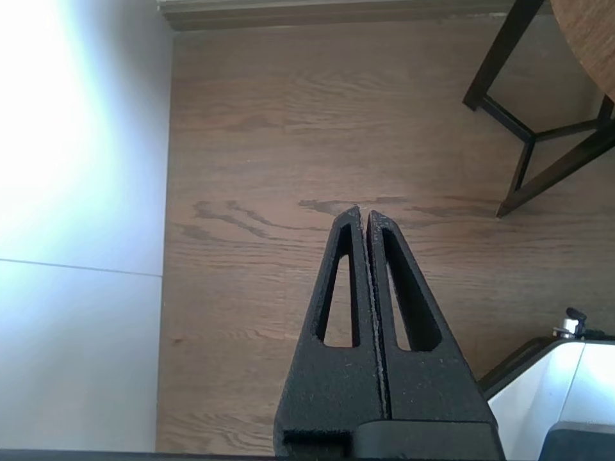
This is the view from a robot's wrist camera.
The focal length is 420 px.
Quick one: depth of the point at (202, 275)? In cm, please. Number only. 79.7
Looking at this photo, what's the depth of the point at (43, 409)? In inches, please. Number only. 20.2
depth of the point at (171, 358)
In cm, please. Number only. 78.8
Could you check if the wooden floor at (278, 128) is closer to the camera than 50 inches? yes
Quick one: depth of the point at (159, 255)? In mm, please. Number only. 798
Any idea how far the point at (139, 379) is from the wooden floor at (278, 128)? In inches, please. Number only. 20.4
